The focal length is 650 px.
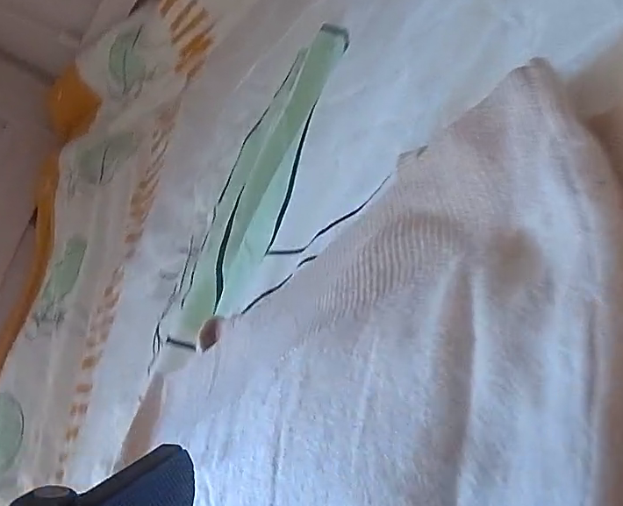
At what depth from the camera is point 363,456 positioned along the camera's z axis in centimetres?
17.9

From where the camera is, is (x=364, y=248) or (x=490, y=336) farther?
(x=364, y=248)

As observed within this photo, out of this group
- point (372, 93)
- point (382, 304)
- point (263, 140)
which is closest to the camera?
point (382, 304)

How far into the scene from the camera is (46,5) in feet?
4.364

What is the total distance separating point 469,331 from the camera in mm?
160

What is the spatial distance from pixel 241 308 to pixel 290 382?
0.136 meters

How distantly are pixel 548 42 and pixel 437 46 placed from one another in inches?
3.20

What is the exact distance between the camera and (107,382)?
0.667m

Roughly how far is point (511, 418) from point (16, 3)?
1.533 meters

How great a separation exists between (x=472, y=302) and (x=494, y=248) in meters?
0.019

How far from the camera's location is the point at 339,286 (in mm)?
247

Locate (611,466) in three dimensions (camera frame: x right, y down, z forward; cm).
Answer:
(5.4, 3.9, 10.6)

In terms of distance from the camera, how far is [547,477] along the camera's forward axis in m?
0.119

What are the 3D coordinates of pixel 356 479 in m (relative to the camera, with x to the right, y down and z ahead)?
(0.012, 0.064, 0.177)

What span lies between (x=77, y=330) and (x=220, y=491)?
0.700 metres

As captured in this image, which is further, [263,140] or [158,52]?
[158,52]

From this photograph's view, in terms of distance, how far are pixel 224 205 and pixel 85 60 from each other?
0.913 m

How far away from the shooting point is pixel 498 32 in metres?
0.250

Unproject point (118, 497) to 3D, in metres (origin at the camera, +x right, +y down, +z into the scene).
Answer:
(-0.033, 0.039, 0.100)

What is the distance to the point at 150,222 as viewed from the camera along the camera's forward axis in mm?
814

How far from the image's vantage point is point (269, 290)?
1.097 feet

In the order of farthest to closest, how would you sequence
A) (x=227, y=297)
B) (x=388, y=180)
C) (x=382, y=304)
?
(x=227, y=297)
(x=388, y=180)
(x=382, y=304)

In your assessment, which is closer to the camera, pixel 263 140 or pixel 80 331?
pixel 263 140
